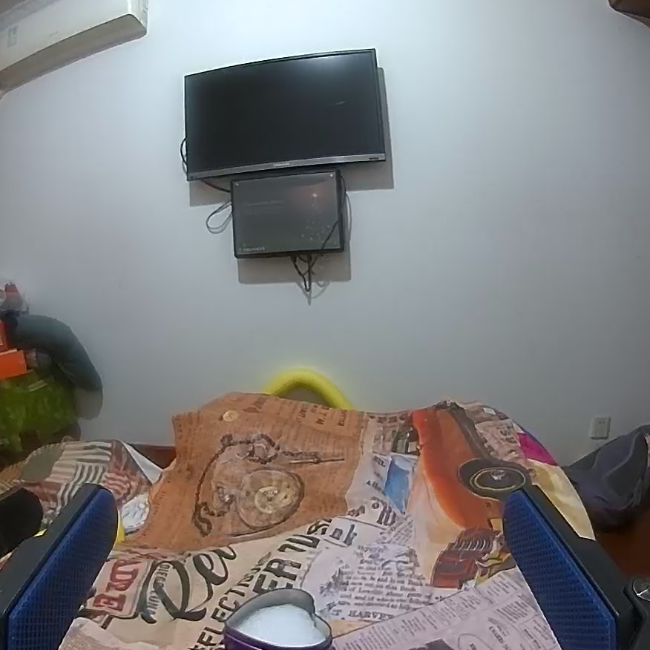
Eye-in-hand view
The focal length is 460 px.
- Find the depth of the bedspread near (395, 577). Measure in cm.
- around 48.2 centimetres
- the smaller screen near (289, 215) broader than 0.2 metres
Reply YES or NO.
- YES
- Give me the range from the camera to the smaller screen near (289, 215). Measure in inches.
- around 60.4 inches
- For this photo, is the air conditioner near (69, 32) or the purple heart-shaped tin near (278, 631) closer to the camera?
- the purple heart-shaped tin
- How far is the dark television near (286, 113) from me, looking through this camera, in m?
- around 1.454 metres
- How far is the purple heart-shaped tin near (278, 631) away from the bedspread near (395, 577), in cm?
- around 16.2 centimetres
